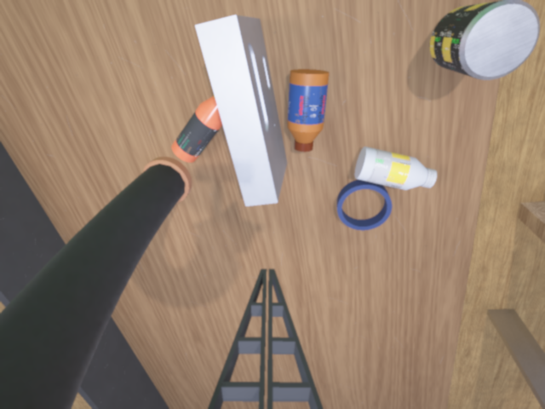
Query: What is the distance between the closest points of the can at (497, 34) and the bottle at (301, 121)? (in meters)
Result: 0.136
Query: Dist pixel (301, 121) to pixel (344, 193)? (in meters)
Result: 0.153
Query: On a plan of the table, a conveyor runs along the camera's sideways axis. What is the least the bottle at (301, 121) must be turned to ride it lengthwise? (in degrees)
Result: 89
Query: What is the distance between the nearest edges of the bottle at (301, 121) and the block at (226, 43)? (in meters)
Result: 0.015
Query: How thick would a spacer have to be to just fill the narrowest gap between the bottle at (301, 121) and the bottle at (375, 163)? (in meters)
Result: 0.073
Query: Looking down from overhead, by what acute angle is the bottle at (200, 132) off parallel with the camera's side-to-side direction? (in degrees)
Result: 50
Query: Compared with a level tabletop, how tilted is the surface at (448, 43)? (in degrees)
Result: 90
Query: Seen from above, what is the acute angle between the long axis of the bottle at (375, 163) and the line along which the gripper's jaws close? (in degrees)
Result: 9
